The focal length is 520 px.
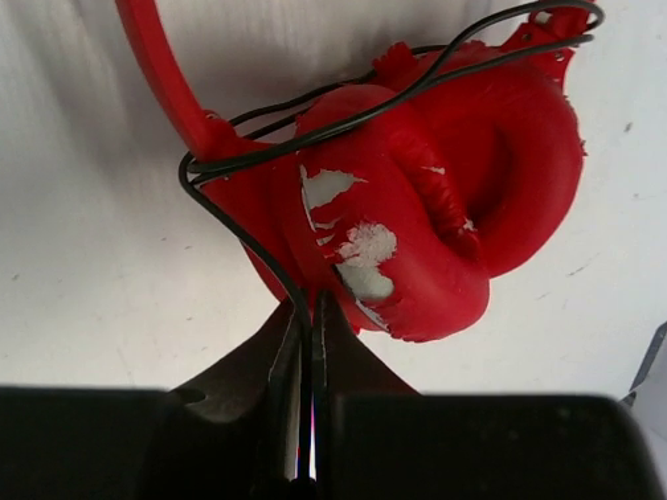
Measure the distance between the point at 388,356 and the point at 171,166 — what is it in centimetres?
18.0

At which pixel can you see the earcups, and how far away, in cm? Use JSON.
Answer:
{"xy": [438, 209], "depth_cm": 15.7}

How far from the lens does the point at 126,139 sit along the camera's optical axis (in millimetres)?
167

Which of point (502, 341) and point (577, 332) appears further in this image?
point (577, 332)

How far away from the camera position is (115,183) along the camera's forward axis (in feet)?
0.56

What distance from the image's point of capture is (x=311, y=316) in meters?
0.12

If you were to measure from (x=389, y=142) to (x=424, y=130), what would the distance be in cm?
1.5

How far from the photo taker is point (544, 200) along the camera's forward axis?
168mm

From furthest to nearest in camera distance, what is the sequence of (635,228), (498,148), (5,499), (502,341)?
(635,228) → (502,341) → (498,148) → (5,499)

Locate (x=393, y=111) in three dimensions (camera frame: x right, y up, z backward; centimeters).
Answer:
(1.7, 3.9, -14.7)

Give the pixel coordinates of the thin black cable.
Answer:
(346, 117)

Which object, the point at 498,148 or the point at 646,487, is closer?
the point at 646,487

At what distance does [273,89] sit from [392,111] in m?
0.06

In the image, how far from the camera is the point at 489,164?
0.17 meters

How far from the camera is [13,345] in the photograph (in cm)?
18.0

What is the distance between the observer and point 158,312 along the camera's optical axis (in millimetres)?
206

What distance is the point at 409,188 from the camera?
5.84 inches

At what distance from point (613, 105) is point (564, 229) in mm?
84

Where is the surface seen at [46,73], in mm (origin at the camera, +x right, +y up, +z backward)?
(-82, 51, -146)
